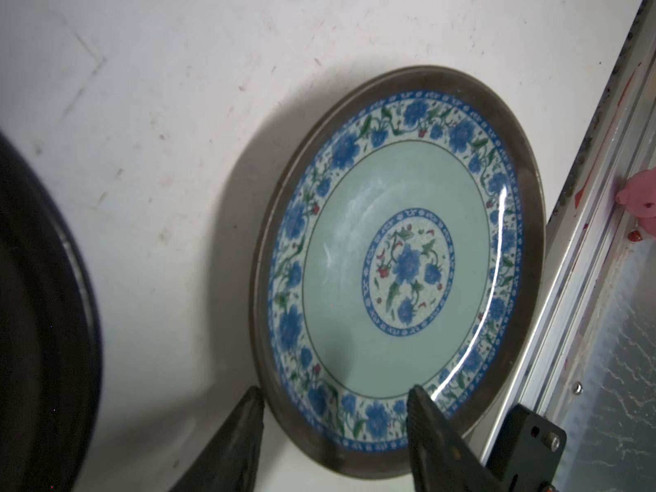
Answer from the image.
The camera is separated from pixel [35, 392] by 6 cm.
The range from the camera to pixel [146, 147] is 8 cm.
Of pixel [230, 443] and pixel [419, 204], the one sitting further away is pixel [419, 204].
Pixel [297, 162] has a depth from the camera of 8 cm.
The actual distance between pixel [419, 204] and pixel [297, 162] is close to 7 cm.
